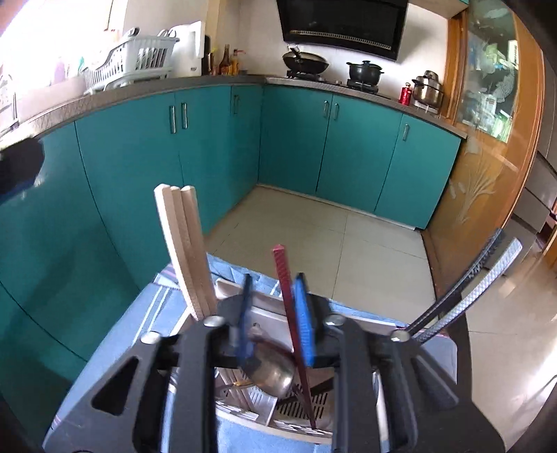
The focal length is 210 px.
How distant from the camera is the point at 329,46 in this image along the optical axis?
46.22 inches

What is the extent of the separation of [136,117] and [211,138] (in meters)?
0.414

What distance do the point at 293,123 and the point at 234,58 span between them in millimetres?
720

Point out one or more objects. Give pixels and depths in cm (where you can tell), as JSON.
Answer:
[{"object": "white perforated utensil basket", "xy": [243, 408]}, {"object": "red chopstick", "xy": [288, 296]}, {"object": "metal spoon", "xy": [274, 373]}, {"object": "blue cloth", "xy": [156, 313], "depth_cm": 26.4}]

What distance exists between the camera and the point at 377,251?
1132mm

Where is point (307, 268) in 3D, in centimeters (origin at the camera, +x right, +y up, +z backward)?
(15.1, -19.9, -101.1)

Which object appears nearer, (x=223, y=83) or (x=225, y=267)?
(x=225, y=267)

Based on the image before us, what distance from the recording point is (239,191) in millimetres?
1285

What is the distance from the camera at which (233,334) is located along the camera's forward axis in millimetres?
74

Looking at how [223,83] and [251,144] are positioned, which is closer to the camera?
[223,83]

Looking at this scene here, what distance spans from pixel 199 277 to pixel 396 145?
1302 mm

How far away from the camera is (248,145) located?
120.7cm

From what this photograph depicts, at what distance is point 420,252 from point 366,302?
614mm

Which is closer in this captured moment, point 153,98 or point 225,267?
point 225,267

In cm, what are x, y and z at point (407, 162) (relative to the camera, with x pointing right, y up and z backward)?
(79.7, 38.9, -108.0)

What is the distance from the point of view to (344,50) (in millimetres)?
1158

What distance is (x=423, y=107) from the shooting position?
1123 mm

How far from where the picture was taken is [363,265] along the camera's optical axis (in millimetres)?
1050
